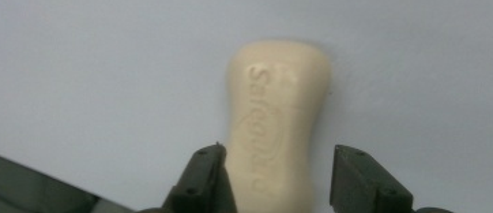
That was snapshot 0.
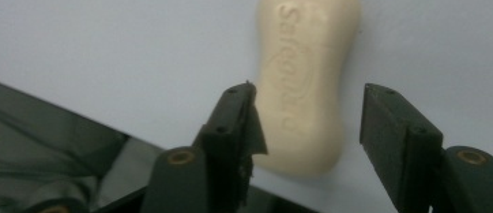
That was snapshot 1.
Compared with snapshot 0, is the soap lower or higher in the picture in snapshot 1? higher
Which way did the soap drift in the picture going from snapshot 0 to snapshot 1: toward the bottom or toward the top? toward the top
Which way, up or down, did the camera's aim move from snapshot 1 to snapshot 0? up
